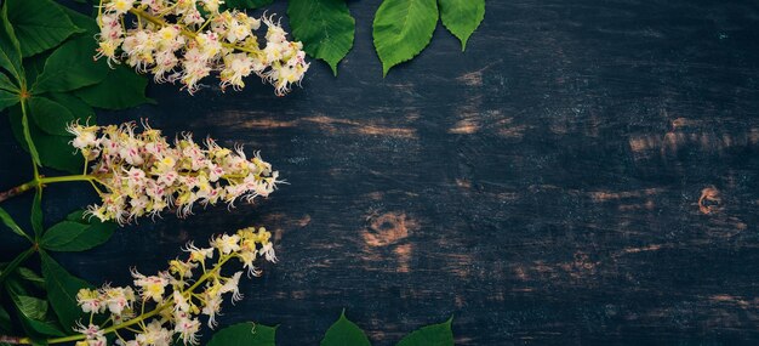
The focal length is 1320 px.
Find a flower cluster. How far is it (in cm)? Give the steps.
Position in the image: (165, 171)
Edge pixels: (85, 164), (279, 181)
Size in the image = sqrt((279 - 85)^2 + (181 - 164)^2) = 195 px
Real size ≈ 15.5 cm
Depth = focal length * real size / size in the image = 1320 * 15.5 / 195 = 104.9 cm
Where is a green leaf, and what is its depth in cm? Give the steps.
Position in the image: (62, 291)
Edge pixels: (43, 251), (75, 324)
Size in the image = sqrt((75 - 43)^2 + (324 - 251)^2) = 80 px
Real size ≈ 6.7 cm
Depth = focal length * real size / size in the image = 1320 * 6.7 / 80 = 110.5 cm
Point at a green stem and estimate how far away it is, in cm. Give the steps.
Position in the image: (29, 134)
Edge pixels: (21, 91), (38, 177)
Size in the image = sqrt((38 - 21)^2 + (177 - 91)^2) = 88 px
Real size ≈ 7.0 cm
Depth = focal length * real size / size in the image = 1320 * 7.0 / 88 = 105.0 cm
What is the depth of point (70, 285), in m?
1.101
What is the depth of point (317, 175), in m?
1.143
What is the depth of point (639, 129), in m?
1.157
